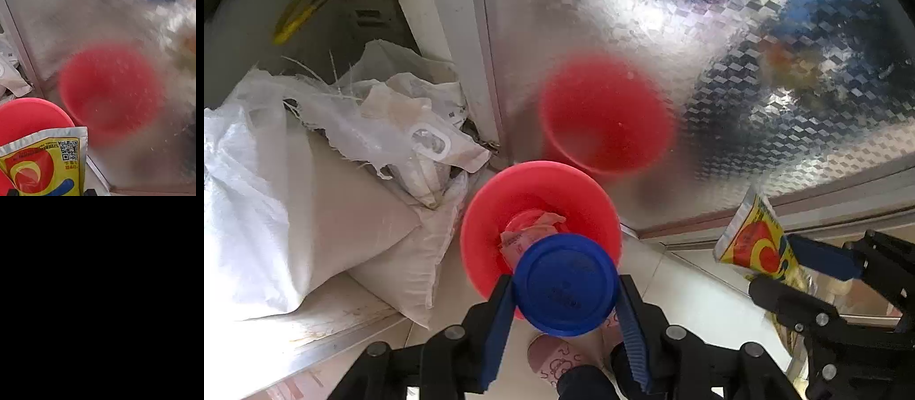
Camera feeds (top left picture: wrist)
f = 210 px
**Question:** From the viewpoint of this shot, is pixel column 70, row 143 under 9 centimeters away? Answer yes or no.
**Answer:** No.

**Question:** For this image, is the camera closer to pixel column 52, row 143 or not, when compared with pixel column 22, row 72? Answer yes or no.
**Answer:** Yes.

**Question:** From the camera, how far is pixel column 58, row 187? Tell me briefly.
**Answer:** 10.3 centimeters, roughly.

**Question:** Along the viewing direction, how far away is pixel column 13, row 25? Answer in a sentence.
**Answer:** Its depth is about 28.6 centimeters.

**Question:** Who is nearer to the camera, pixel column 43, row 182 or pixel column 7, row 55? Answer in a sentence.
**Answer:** I'd say pixel column 43, row 182.

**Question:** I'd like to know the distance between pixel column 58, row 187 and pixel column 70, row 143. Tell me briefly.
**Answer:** roughly 2.8 centimeters

